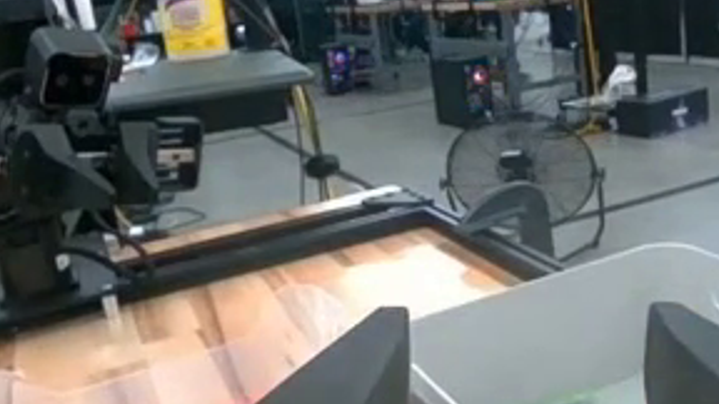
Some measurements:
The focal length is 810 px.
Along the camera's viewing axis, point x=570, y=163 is three hundred eight centimetres out.
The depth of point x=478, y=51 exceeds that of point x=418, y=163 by one hundred one centimetres.
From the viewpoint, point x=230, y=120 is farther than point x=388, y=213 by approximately twenty-three centimetres.
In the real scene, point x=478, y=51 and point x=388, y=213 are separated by four hundred sixty-seven centimetres, point to point.
